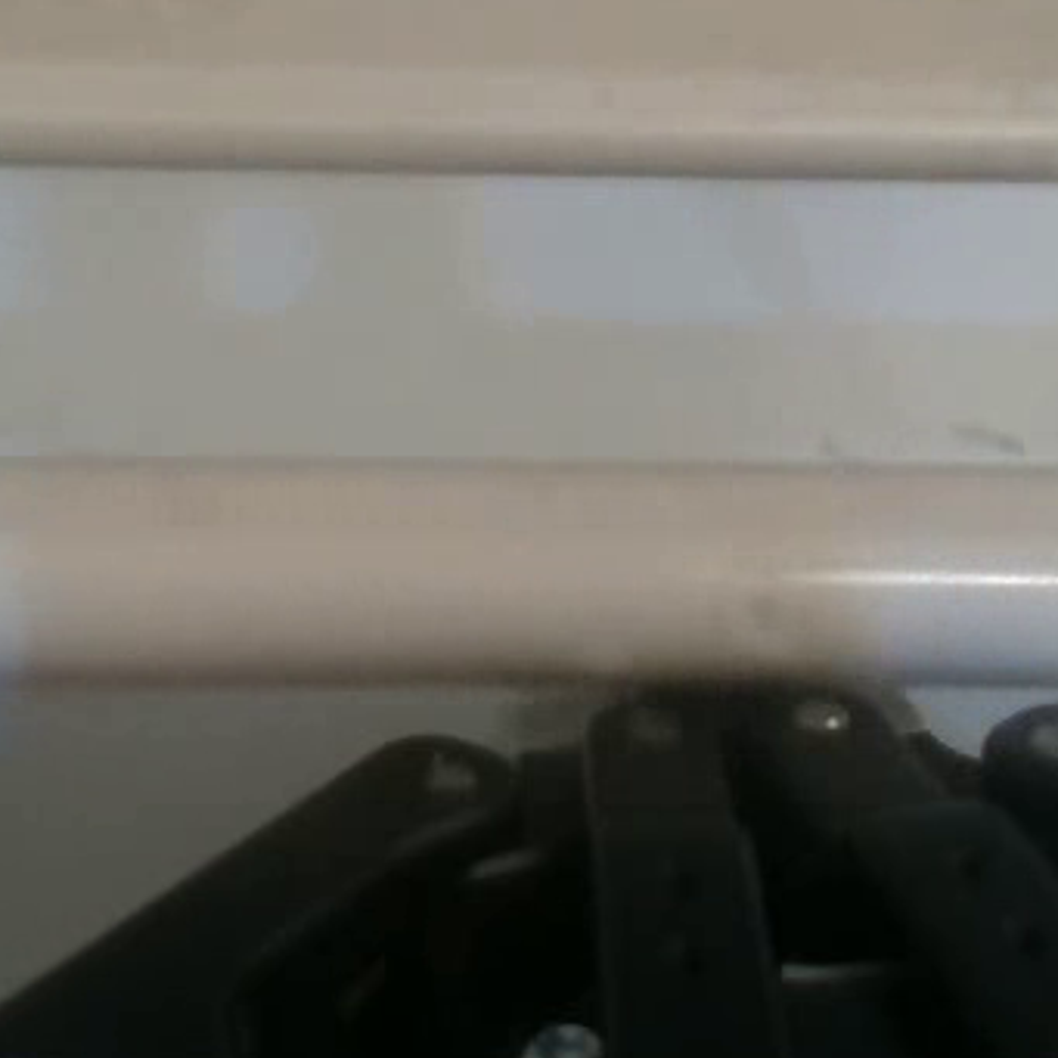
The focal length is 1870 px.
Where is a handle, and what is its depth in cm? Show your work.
Position in the image: (336, 560)
Endpoints: (335, 470), (335, 677)
Size in pixels = 677 - 470 = 207 px
Real size ≈ 1.8 cm
Distance from the camera = focal length * real size / size in pixels = 1870 * 1.8 / 207 = 16.3 cm
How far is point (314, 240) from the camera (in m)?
0.32
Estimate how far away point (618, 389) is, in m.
0.31
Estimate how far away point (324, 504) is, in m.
0.16
